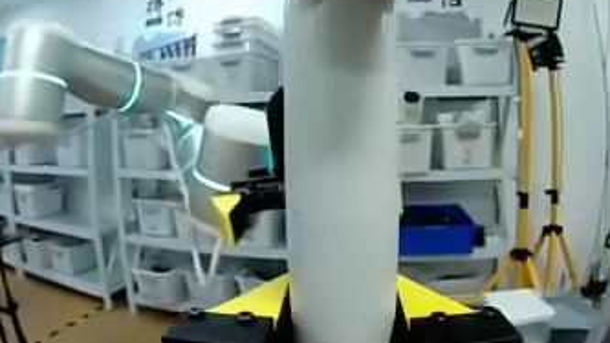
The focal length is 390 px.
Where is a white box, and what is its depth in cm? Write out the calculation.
Position in the image: (416, 140)
Opposite edges: (416, 127), (416, 173)
Apparent size = 173 - 127 = 46 px
Physical size ≈ 22.6 cm
Depth = focal length × physical size / apparent size = 390 × 22.6 / 46 = 191.6 cm
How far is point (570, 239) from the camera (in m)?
2.239
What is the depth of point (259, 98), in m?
2.010
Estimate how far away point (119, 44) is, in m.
2.229
